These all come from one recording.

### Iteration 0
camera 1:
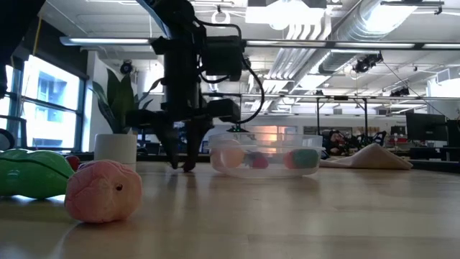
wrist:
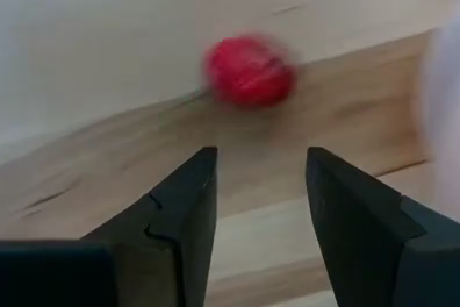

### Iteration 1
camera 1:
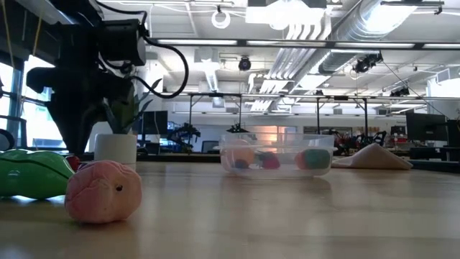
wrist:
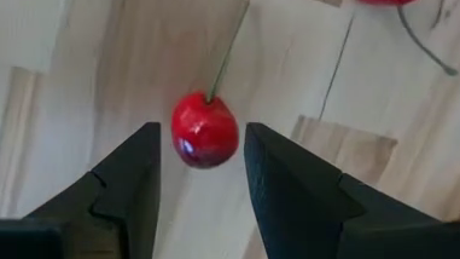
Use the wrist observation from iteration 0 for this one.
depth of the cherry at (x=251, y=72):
10.0 cm
